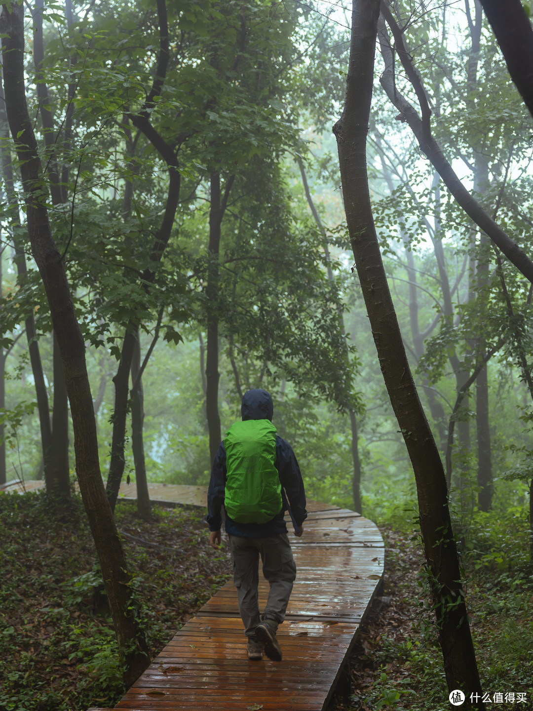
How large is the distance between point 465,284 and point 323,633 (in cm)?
2665

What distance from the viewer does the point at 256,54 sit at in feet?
27.3

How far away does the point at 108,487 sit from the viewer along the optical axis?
6398 millimetres

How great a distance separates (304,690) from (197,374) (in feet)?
57.3

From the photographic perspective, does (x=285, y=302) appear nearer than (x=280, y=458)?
No

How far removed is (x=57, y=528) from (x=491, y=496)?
29.4 ft

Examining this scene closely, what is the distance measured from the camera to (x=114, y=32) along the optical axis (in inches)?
286

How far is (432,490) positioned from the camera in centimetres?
295

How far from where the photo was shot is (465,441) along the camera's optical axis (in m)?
14.0

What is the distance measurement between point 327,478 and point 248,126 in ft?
38.6

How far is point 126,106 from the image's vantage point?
543 centimetres

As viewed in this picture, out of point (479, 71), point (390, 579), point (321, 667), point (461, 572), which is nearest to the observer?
point (461, 572)

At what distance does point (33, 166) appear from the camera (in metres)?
4.52

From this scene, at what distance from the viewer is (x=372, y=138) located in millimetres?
18406

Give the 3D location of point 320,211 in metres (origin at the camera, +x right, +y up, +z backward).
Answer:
(1.45, 3.89, -13.85)

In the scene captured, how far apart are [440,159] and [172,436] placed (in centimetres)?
1850

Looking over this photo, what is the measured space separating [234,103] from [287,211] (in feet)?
10.1

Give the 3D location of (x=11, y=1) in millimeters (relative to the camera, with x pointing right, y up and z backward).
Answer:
(-2191, 3044, -4406)

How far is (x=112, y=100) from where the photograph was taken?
4.36 metres

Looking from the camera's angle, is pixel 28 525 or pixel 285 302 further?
pixel 285 302

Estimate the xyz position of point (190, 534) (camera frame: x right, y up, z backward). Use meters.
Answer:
(-1.28, -3.00, -8.59)

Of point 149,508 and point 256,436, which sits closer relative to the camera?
point 256,436

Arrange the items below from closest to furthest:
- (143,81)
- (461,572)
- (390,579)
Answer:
(461,572)
(143,81)
(390,579)
